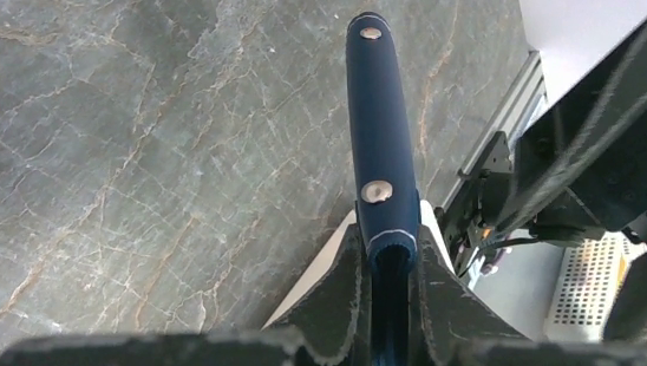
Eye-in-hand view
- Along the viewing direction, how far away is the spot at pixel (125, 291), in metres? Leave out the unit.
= 0.263
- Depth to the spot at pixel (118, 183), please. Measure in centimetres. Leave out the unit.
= 25.6
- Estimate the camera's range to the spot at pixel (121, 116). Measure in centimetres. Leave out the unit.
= 25.6
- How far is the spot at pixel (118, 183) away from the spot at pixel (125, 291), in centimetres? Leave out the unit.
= 5.2
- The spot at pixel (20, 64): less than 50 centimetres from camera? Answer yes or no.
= yes
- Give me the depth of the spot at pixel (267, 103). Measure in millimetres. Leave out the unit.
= 325
